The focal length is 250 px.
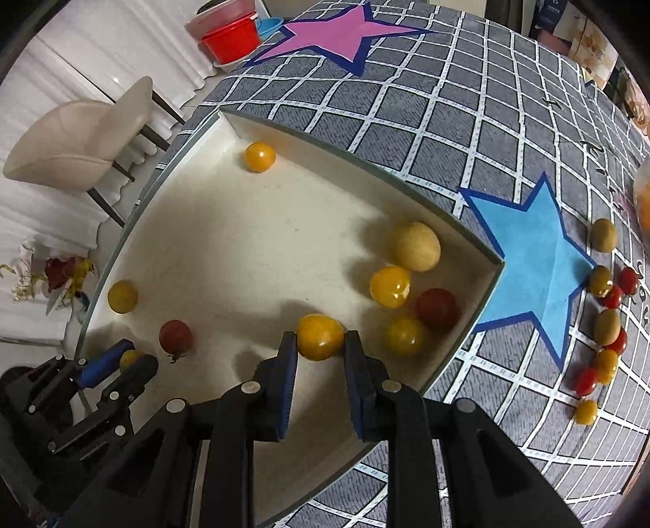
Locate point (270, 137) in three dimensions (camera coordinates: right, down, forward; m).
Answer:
(-0.032, -0.093, 0.145)

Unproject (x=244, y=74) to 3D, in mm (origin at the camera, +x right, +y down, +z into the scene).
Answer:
(-81, -222, 197)

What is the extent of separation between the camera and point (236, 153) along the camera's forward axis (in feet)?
0.57

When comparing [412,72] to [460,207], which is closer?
[460,207]

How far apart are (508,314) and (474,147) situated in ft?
0.38

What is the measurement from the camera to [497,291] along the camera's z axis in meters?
0.12

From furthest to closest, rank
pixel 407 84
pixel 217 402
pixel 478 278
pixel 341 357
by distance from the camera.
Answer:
1. pixel 407 84
2. pixel 341 357
3. pixel 478 278
4. pixel 217 402

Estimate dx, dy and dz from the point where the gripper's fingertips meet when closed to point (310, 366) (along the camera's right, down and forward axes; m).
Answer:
(-0.006, 0.013, 0.002)

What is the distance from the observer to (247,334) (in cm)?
14.2

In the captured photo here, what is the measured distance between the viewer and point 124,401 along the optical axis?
0.338 ft

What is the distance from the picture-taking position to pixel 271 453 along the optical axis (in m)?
0.12

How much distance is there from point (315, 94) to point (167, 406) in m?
0.23

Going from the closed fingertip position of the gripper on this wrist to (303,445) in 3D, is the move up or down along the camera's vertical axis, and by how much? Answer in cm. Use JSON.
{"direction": "down", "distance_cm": 6.3}

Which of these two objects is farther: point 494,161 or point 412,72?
point 412,72

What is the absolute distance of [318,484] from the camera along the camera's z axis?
92 mm

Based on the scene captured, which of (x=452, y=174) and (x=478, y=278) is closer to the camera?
(x=478, y=278)

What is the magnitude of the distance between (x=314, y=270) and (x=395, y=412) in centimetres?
9.1

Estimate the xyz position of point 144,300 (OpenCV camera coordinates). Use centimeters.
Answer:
(-14.1, 1.9, 16.6)

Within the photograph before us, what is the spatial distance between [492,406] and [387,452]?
0.221 feet

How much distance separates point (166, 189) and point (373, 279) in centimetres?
16.2

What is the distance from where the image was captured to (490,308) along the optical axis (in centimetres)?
11.6

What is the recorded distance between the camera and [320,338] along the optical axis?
112 mm

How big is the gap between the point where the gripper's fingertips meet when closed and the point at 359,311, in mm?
28

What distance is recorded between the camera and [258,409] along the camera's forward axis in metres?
0.07

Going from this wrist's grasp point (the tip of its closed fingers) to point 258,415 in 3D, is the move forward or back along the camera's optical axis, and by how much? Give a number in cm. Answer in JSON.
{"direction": "back", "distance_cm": 6.0}

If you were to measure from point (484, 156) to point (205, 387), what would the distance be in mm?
246

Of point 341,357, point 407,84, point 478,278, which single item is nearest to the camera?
point 478,278
